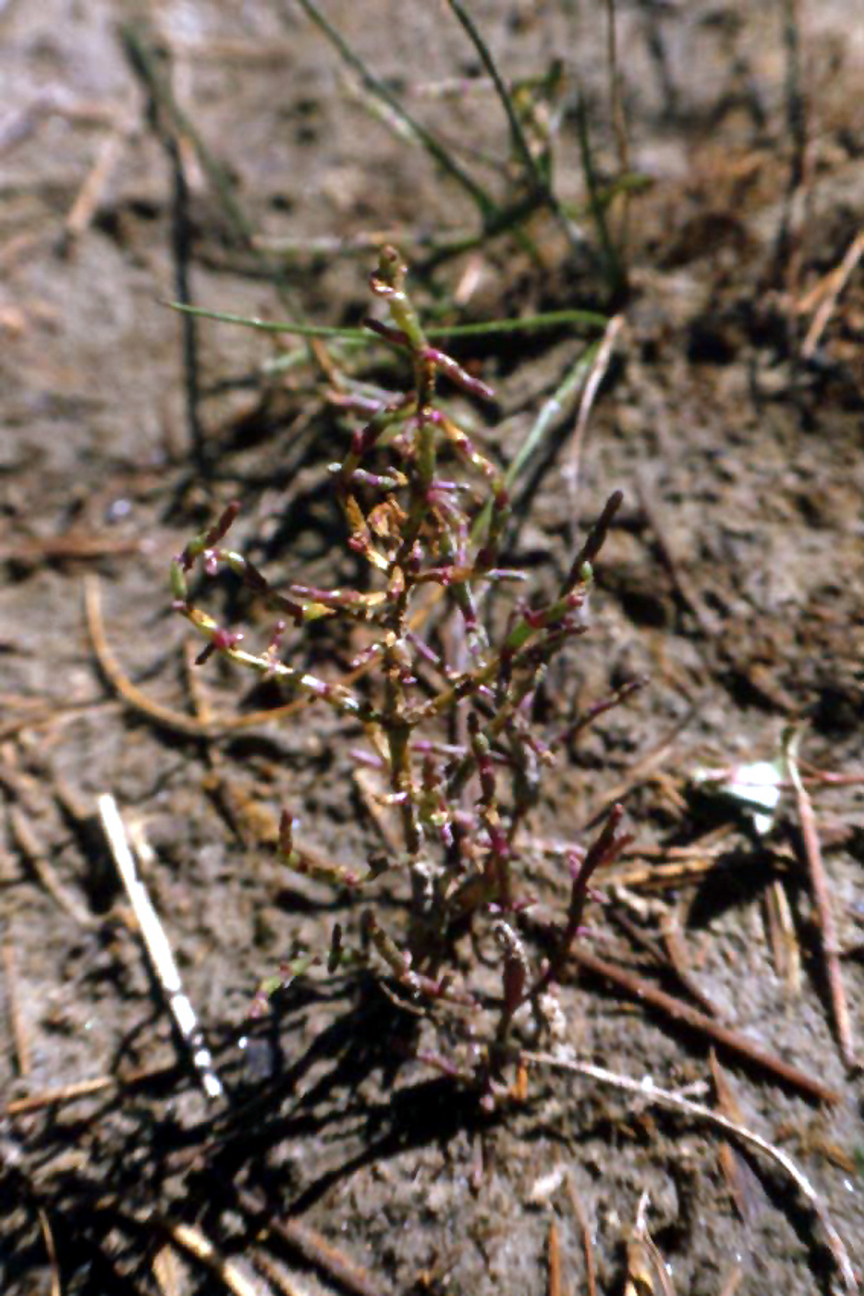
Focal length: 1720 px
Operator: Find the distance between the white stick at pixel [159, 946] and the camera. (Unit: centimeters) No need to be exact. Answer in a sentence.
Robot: In camera coordinates, the white stick at pixel [159, 946] has a depth of 25 cm.
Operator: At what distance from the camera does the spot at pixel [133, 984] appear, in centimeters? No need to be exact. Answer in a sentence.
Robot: Judging by eye, the spot at pixel [133, 984] is 25 cm from the camera.
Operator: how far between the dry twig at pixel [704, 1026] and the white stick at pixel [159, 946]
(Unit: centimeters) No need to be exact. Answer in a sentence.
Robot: From the dry twig at pixel [704, 1026] to the white stick at pixel [159, 946] it is 8 cm.
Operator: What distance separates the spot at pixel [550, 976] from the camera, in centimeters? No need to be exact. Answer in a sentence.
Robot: The spot at pixel [550, 976] sits 23 cm from the camera.
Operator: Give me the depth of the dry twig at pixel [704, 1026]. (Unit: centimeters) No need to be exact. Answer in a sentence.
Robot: In camera coordinates, the dry twig at pixel [704, 1026] has a depth of 23 cm.
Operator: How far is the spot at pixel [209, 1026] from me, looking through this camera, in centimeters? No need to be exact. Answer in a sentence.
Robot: The distance between the camera and the spot at pixel [209, 1026] comes out to 24 cm.
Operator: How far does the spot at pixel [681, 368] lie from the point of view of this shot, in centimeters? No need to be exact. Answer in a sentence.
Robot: The spot at pixel [681, 368] is at a depth of 29 cm.
